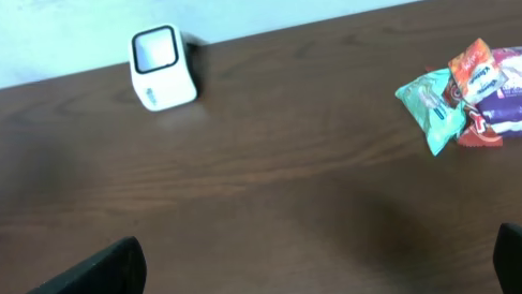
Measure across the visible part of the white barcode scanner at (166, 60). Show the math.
Actual size ≈ 13.7 cm
Endpoints: (166, 25), (166, 107)
Size in the image = 107 - 25 = 82 px
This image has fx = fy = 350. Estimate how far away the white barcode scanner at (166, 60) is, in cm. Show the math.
Distance from the camera = focal length · actual size / size in the image = 350 · 13.7 / 82 = 58.5 cm
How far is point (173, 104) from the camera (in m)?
0.573
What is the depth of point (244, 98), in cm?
57.0
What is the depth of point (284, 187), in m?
0.450
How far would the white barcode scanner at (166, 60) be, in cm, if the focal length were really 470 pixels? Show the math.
Distance from the camera = focal length · actual size / size in the image = 470 · 13.7 / 82 = 78.5 cm
